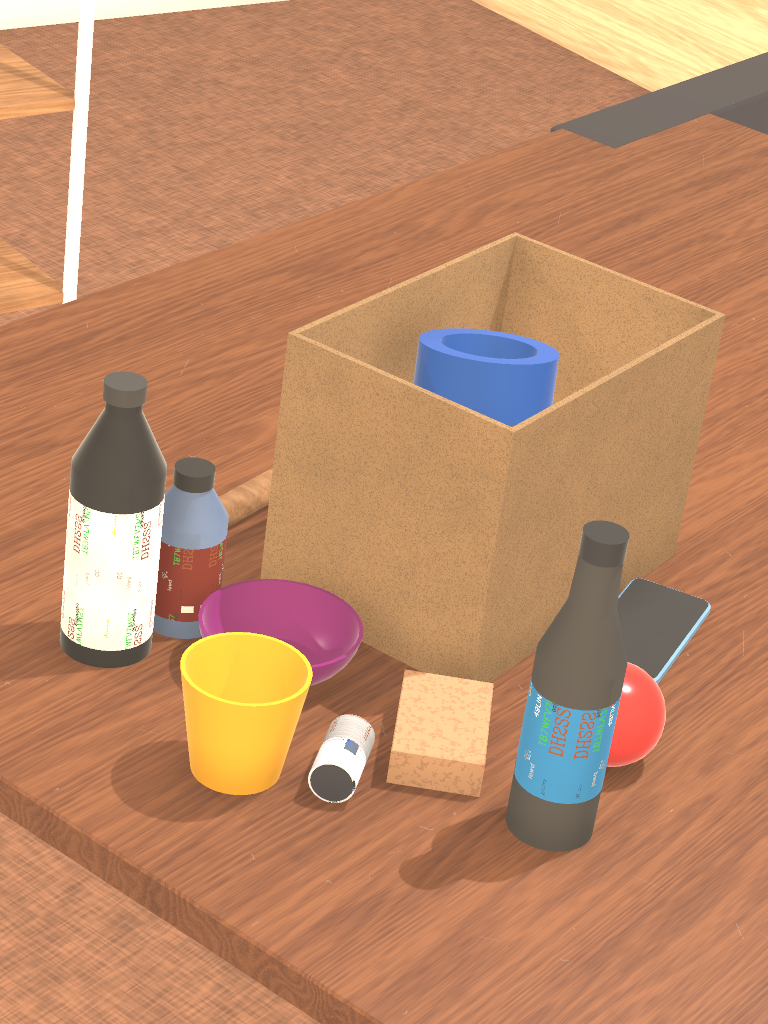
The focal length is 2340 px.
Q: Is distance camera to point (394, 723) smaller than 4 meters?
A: Yes.
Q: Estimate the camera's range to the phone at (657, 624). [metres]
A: 1.83
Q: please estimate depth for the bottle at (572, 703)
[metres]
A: 1.51
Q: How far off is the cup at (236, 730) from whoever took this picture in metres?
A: 1.54
